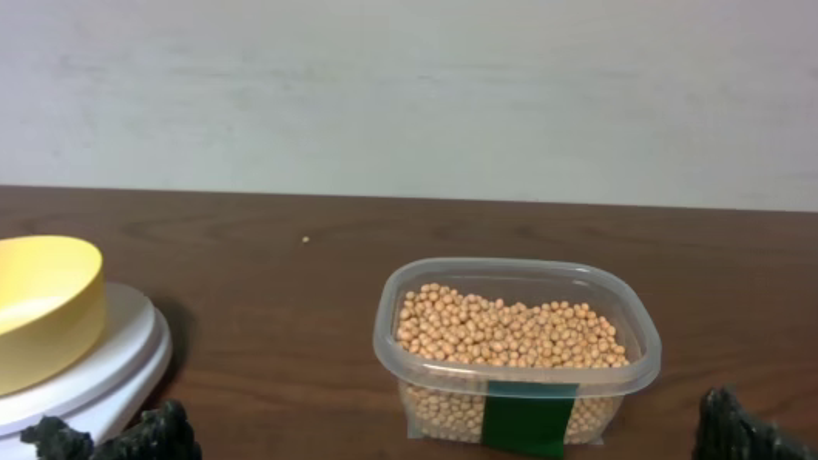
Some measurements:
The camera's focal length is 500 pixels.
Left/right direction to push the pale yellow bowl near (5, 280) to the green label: right.
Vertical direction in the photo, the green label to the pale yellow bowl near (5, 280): up.
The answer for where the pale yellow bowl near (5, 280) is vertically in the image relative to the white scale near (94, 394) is up.
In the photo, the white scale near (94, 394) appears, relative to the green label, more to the left.
